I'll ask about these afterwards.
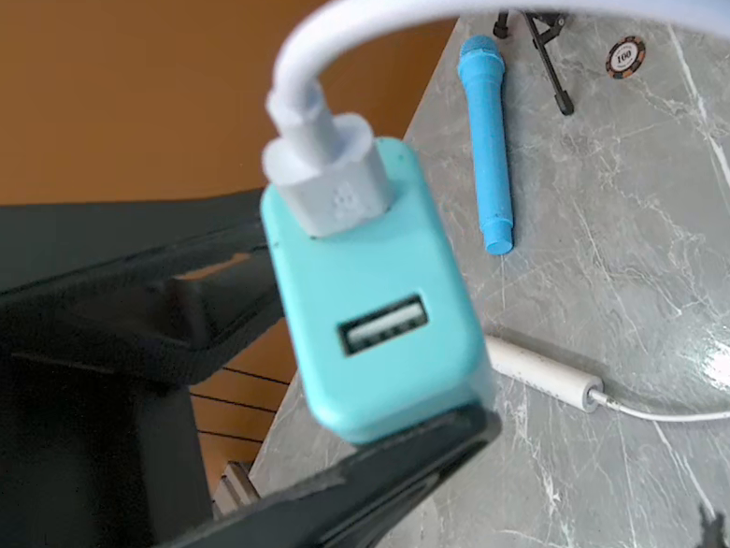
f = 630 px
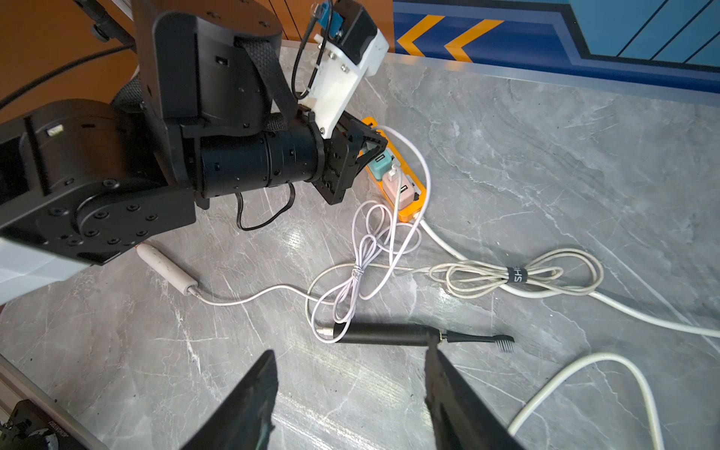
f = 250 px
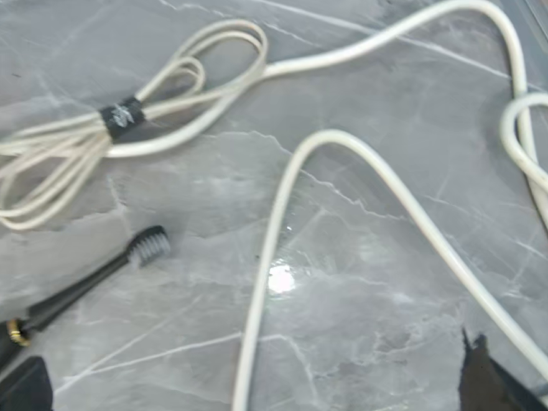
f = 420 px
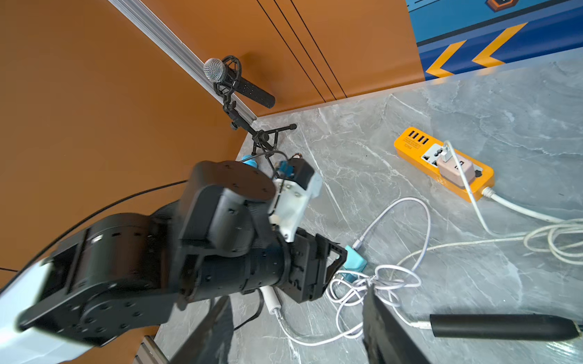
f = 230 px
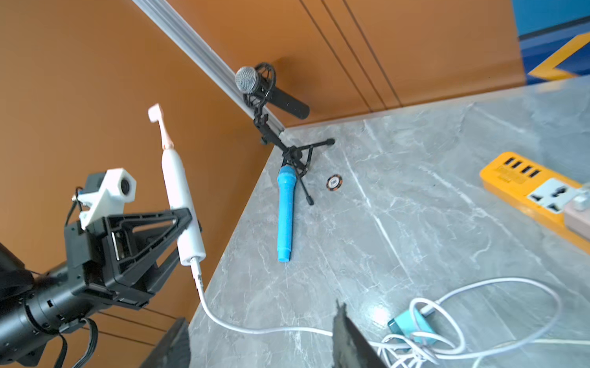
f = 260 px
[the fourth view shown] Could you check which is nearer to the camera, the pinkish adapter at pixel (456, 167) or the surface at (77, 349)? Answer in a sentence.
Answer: Looking at the pinkish adapter at pixel (456, 167) and the surface at (77, 349), what sits nearer the lens is the surface at (77, 349).
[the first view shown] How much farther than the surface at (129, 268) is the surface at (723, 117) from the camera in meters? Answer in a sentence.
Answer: Along the optical axis, the surface at (723, 117) lies beyond the surface at (129, 268) by 0.300 m.
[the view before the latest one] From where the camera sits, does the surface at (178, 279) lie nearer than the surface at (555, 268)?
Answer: yes
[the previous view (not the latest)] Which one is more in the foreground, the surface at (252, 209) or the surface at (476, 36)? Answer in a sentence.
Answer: Of the surface at (252, 209) and the surface at (476, 36), the lower depth value goes to the surface at (252, 209).
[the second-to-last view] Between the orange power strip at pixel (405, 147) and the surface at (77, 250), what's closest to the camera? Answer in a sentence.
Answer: Of the orange power strip at pixel (405, 147) and the surface at (77, 250), the camera is closer to the surface at (77, 250).
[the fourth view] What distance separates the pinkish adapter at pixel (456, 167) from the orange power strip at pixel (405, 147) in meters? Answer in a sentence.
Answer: In the real scene, the pinkish adapter at pixel (456, 167) and the orange power strip at pixel (405, 147) are separated by 0.119 m, point to point.
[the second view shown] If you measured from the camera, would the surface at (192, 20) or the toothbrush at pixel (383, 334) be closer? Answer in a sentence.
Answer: The nearer to the camera, of the surface at (192, 20) and the toothbrush at pixel (383, 334), is the surface at (192, 20).
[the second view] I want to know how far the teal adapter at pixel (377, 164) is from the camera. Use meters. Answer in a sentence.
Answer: The camera is separated from the teal adapter at pixel (377, 164) by 0.322 m.
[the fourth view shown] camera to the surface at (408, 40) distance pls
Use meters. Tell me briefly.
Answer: The surface at (408, 40) is at a depth of 0.461 m.
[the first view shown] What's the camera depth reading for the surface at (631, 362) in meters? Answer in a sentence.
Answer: Seen from the camera, the surface at (631, 362) lies at a depth of 0.430 m.
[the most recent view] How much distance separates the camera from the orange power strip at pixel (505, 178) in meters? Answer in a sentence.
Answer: Measured from the camera, the orange power strip at pixel (505, 178) is 0.394 m away.
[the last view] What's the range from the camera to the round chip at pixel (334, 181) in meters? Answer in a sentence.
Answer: Measured from the camera, the round chip at pixel (334, 181) is 0.621 m away.
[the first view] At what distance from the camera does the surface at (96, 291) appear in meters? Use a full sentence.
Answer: The distance between the camera and the surface at (96, 291) comes out to 0.124 m.
